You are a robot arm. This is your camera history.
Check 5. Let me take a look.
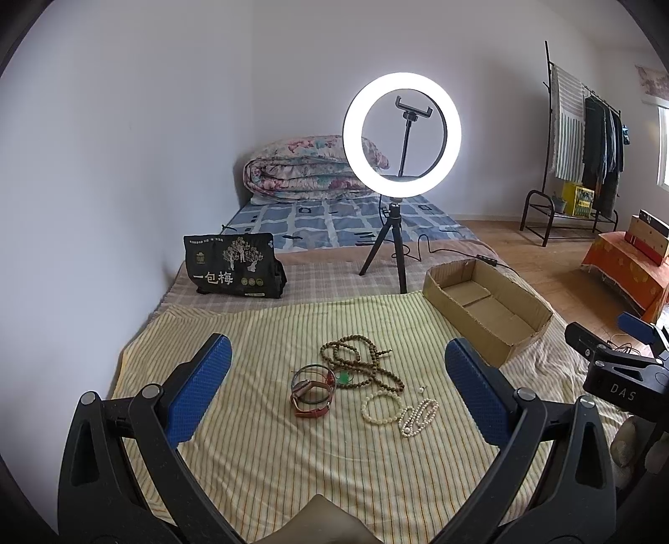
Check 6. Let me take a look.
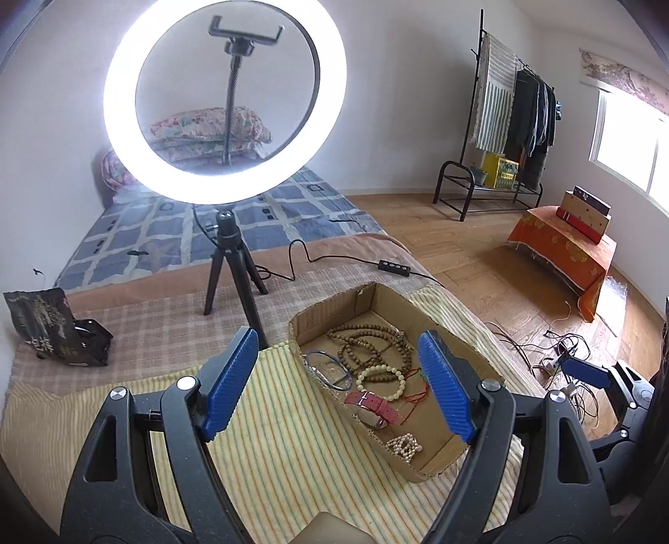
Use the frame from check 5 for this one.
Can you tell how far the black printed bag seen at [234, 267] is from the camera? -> approx. 53.9 cm
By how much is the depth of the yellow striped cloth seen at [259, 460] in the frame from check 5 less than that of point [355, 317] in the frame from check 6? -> 16.4 cm
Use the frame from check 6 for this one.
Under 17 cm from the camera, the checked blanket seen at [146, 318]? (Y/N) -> N
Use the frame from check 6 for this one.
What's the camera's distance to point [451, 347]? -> approx. 31.8 cm
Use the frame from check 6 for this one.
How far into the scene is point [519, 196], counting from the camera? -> approx. 244.7 cm
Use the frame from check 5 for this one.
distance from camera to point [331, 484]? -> approx. 22.4 cm
